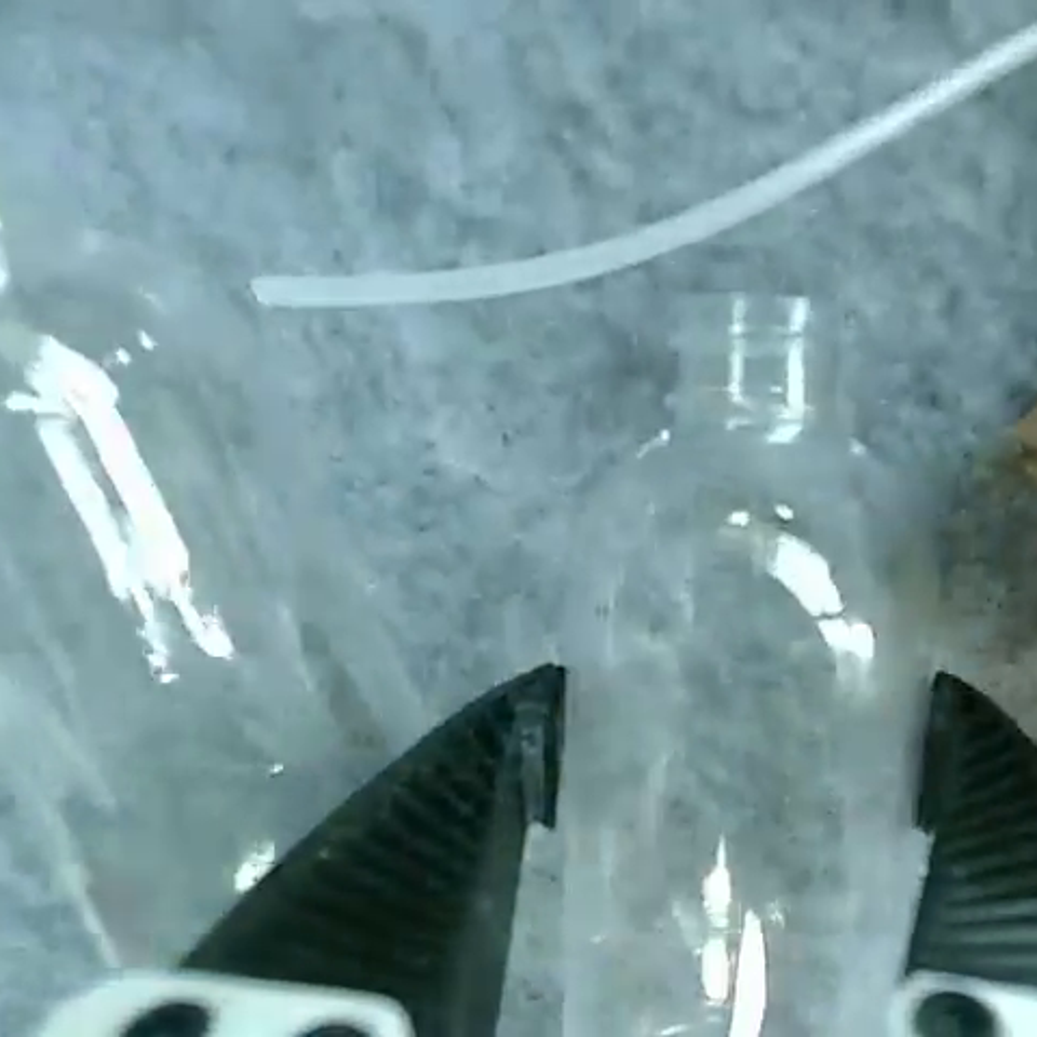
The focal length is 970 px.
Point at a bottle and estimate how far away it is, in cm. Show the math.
Pixel: (750, 610)
Edges: (568, 663), (931, 671)
Apparent size = sqrt((931 - 568)^2 + (671 - 663)^2) = 363 px
True size ≈ 4.7 cm
Distance = focal length * true size / apparent size = 970 * 4.7 / 363 = 12.6 cm
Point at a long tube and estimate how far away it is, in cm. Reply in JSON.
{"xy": [644, 238], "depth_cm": 11.8}
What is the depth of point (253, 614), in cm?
12.9
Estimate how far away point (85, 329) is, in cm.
12.1
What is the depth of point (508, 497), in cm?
12.6
